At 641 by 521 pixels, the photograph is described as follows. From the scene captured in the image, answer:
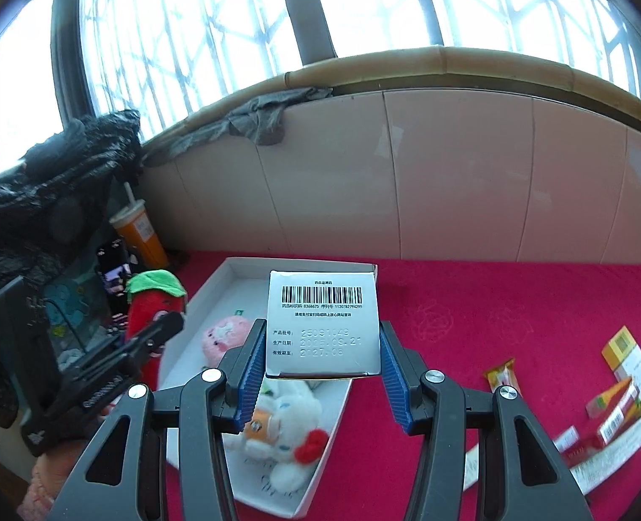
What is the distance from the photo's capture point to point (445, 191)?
12.17 inches

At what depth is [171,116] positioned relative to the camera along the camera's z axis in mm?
601

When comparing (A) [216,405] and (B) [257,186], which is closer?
(A) [216,405]

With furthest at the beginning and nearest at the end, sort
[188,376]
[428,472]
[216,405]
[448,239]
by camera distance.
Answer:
[448,239] > [188,376] > [216,405] > [428,472]

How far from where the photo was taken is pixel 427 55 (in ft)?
0.755

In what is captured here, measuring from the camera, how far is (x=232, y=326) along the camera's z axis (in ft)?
0.951

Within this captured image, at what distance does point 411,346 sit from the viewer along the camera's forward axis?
0.270 metres

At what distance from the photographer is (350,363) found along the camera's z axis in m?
0.096

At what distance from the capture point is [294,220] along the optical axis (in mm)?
421

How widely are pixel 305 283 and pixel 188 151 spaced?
42.2 cm

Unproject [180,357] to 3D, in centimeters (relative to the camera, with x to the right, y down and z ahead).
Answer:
(-20.0, 13.7, 31.6)

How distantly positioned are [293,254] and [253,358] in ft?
1.268

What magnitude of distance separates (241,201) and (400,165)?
27.1 cm

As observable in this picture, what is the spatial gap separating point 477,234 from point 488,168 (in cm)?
10.0

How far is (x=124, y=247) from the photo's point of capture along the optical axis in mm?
355

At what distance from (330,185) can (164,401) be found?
1.125 ft

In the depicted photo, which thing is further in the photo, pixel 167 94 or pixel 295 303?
pixel 167 94

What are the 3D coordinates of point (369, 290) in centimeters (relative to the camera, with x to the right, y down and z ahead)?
(2.1, 1.3, 11.1)

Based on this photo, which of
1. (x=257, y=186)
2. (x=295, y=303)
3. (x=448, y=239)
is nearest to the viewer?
(x=295, y=303)

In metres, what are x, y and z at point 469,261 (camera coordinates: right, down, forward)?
(0.228, 0.000, 0.352)

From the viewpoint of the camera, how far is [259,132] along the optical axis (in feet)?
1.052

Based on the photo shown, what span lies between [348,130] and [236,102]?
18.8 cm

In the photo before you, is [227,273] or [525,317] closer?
[525,317]
